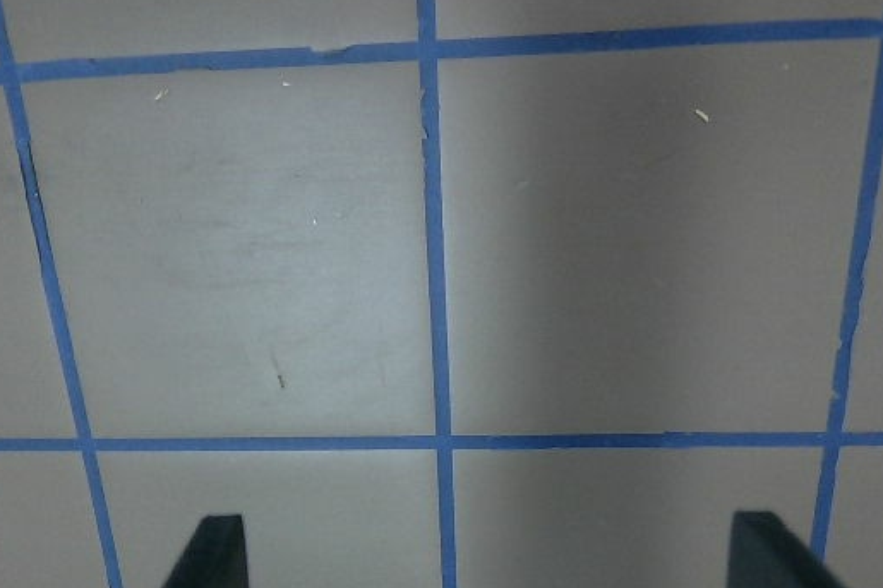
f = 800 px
shift to point the gripper at the blue tape at <866, 196> (centimeters; positive means right and down) = 22.4, -5.2
